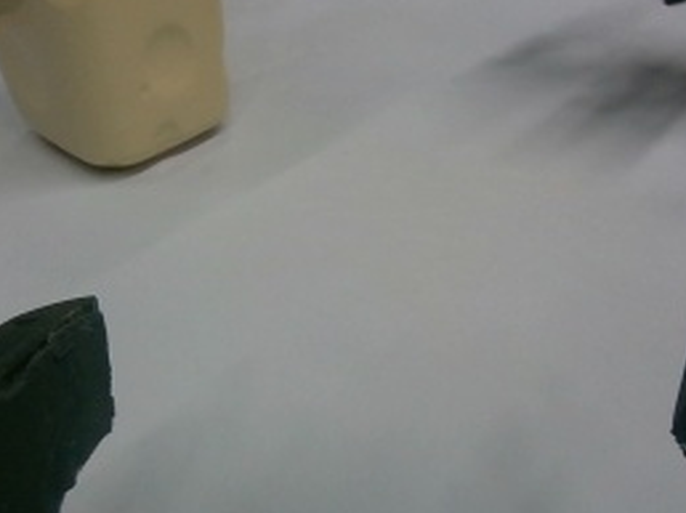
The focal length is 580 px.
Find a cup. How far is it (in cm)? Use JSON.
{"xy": [113, 62], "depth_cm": 22.8}
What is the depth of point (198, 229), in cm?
24.1
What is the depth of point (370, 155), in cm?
28.5
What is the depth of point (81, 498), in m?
0.16
